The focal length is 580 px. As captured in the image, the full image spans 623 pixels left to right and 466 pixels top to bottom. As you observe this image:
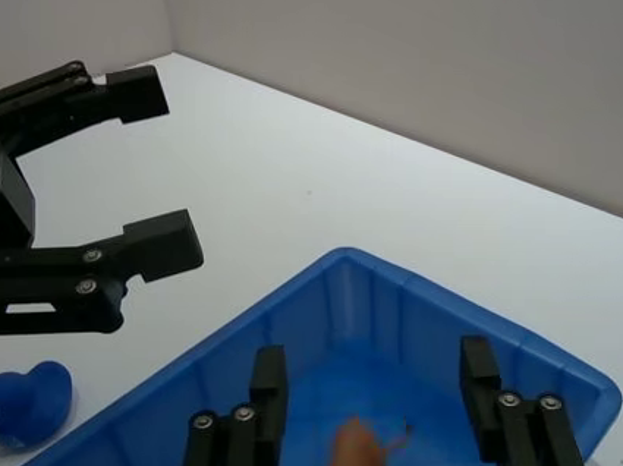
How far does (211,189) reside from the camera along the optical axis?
562mm

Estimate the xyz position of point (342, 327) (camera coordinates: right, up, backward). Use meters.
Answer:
(0.021, -0.061, -0.378)

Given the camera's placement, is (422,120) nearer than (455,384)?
No

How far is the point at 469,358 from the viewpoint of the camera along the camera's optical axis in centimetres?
15.9

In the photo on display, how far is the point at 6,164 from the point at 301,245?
30.9cm

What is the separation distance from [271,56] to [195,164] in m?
0.201

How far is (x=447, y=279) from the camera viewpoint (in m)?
0.436

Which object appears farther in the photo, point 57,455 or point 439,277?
point 439,277

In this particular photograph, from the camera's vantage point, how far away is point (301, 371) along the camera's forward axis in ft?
1.184

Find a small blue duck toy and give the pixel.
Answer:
(24, 402)

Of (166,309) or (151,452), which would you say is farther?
(166,309)

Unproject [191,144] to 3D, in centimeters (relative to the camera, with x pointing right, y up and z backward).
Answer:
(-13.0, 9.7, -63.9)

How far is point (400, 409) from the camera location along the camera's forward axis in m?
0.341

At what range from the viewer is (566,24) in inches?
17.11

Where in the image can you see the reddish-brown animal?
(352, 455)

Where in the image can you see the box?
[182,405]

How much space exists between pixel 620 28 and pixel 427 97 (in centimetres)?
20.0

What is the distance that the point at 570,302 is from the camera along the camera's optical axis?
0.402 meters

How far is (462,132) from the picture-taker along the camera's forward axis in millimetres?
561

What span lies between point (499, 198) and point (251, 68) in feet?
1.307
